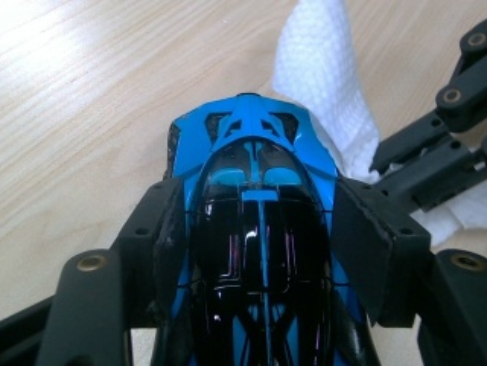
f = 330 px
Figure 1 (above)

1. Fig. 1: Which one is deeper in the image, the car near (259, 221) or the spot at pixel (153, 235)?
The car near (259, 221) sits farther back.
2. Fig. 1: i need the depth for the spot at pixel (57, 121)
0.156 m or so.
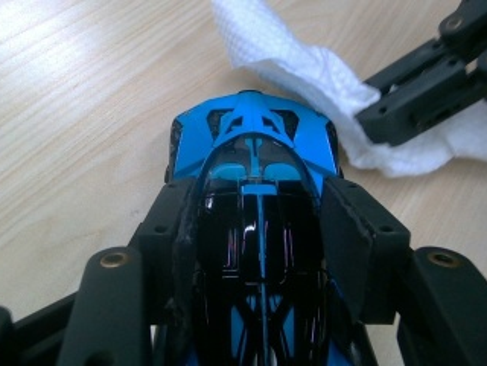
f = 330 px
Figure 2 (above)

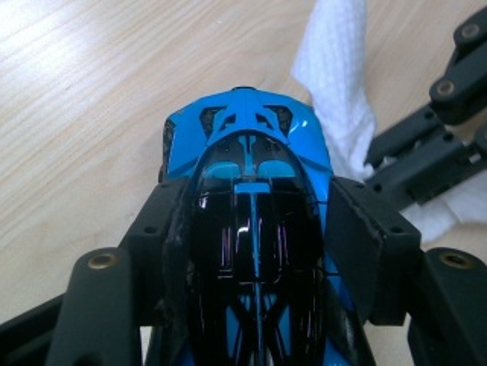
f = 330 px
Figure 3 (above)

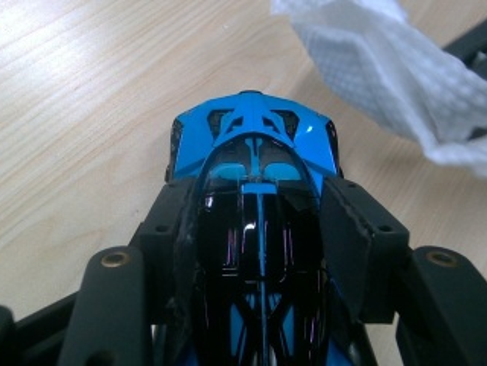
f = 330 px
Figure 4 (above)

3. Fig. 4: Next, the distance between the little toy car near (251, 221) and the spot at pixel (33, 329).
Roughly 0.054 m.
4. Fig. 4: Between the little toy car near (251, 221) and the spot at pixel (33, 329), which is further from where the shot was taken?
It's the little toy car near (251, 221).
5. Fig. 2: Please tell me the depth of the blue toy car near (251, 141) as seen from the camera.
About 0.118 m from the camera.
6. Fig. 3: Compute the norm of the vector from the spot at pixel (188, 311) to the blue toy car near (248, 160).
It comes to 0.050 m.
